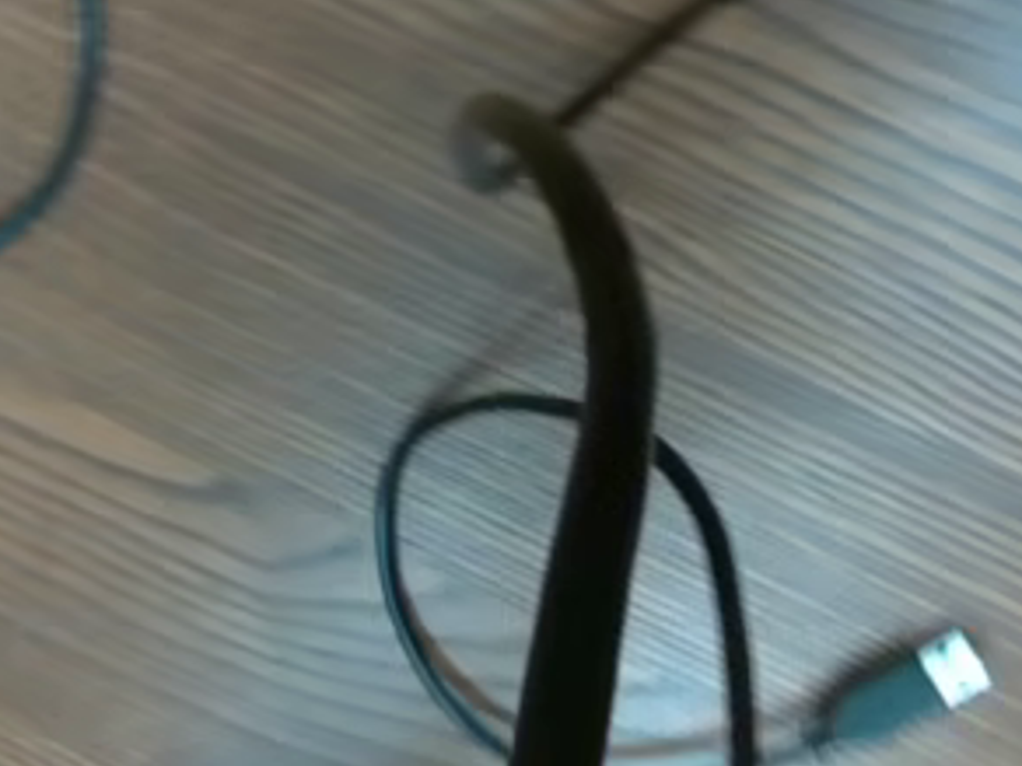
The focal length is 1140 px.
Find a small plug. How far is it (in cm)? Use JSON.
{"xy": [925, 680], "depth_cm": 29.0}
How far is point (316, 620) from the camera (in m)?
0.325
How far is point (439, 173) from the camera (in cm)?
26.7
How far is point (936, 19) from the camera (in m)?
0.232
